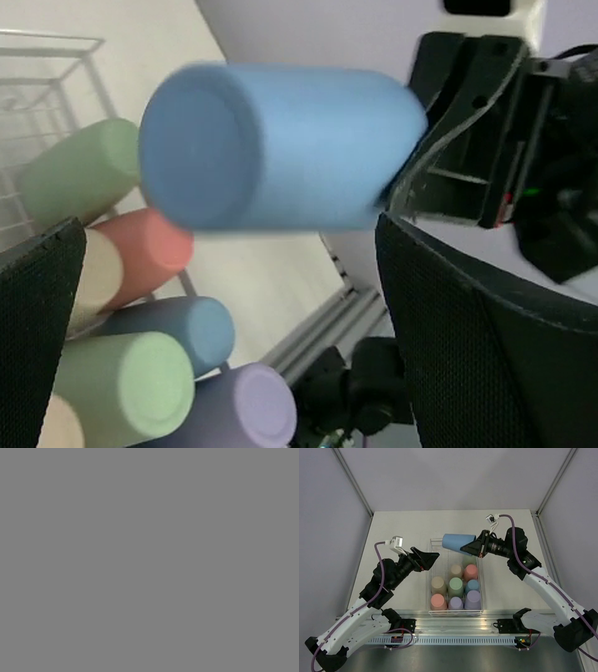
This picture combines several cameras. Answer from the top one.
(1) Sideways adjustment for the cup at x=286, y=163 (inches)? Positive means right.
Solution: +0.8
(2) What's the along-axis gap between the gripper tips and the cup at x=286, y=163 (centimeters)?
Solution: 2.6
